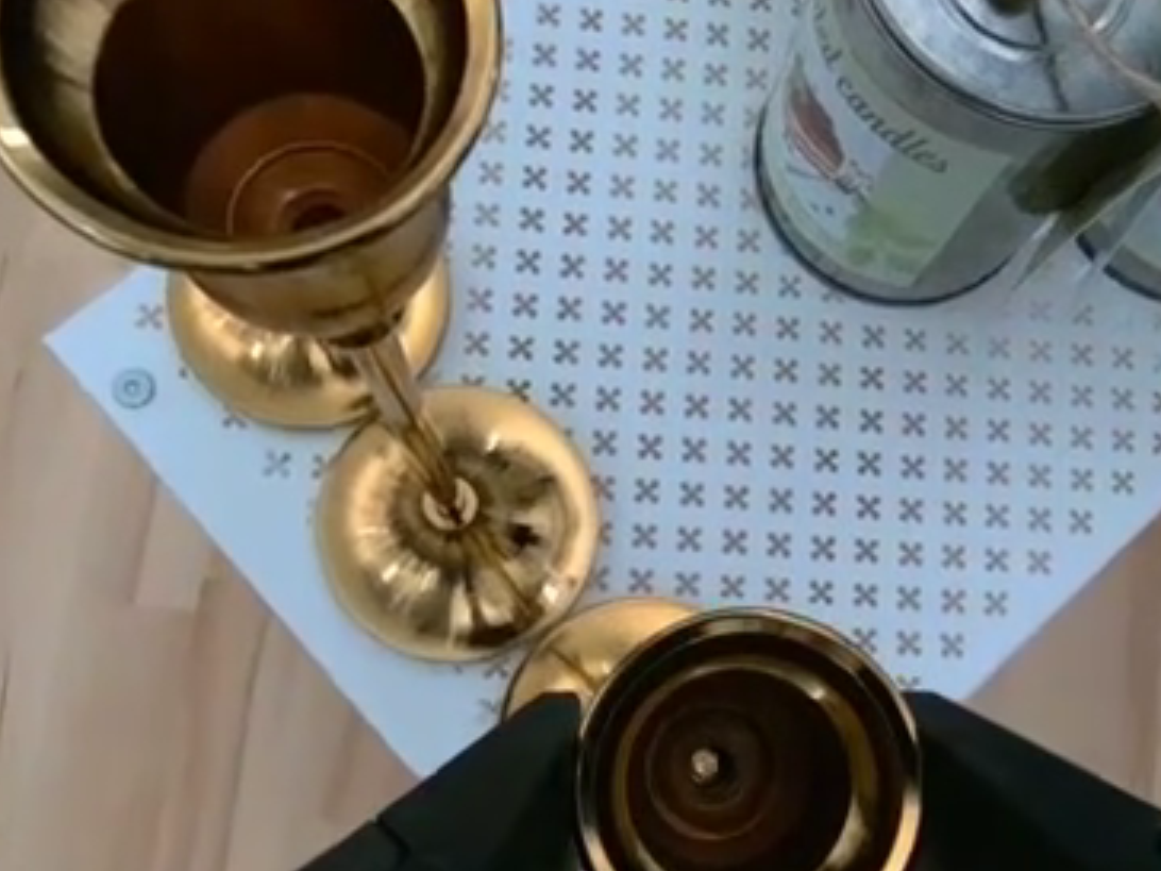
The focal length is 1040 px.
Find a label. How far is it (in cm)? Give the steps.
Pixel: (878, 186)
Edges: (785, 74), (947, 242)
Apparent size = sqrt((947 - 785)^2 + (242 - 74)^2) = 233 px
True size: about 5.1 cm
Depth = focal length * true size / apparent size = 1040 * 5.1 / 233 = 22.8 cm
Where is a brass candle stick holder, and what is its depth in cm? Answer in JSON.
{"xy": [234, 126], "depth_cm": 8.4}
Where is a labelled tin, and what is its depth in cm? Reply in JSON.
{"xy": [948, 116], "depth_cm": 18.9}
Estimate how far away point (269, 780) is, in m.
0.374
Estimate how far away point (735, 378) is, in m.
0.265
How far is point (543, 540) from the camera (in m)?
0.244
